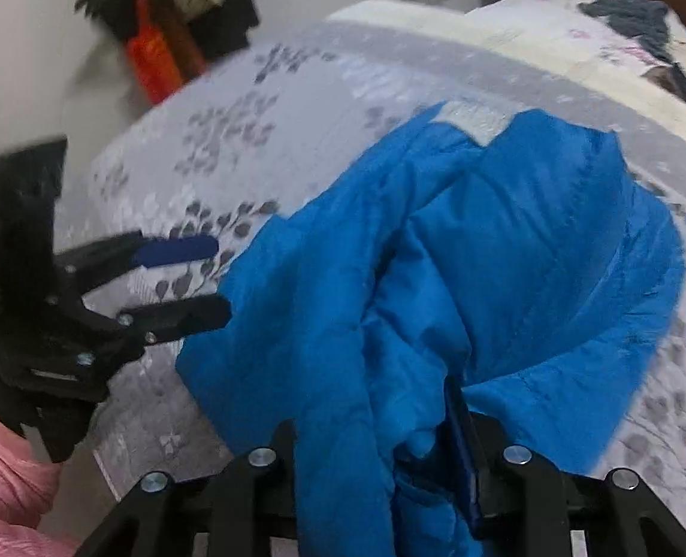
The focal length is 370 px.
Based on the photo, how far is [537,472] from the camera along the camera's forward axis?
0.206 feet

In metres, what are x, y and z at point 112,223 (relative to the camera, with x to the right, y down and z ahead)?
(-0.334, -0.080, 0.451)

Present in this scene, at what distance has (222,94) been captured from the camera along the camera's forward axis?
1.879 ft

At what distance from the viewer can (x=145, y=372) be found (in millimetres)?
315

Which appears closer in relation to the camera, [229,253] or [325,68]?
[229,253]

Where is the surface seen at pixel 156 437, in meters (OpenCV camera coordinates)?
(-0.173, 0.139, 0.280)

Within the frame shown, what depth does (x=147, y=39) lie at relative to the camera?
0.857 meters

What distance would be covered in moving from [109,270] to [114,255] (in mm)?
10

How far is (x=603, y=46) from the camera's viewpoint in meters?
1.107

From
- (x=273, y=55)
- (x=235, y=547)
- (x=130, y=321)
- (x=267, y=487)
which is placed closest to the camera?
(x=235, y=547)

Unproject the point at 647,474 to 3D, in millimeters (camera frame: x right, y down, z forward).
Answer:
(224, 148, 174)

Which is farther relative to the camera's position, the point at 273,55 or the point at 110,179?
the point at 273,55

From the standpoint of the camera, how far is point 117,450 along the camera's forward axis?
0.280 m

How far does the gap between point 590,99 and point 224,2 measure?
1124mm

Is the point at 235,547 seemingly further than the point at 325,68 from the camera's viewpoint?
No

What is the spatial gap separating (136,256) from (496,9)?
1.966 m

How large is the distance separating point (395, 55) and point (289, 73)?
18.3 cm

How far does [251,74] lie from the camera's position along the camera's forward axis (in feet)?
1.946

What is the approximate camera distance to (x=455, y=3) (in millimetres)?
1796

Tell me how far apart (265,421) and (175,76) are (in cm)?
119.6

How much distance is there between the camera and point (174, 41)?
0.940 m

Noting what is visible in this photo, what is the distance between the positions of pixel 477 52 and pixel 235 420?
638 mm

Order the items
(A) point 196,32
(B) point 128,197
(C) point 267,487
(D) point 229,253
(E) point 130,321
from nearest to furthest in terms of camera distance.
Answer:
(C) point 267,487 < (E) point 130,321 < (D) point 229,253 < (B) point 128,197 < (A) point 196,32
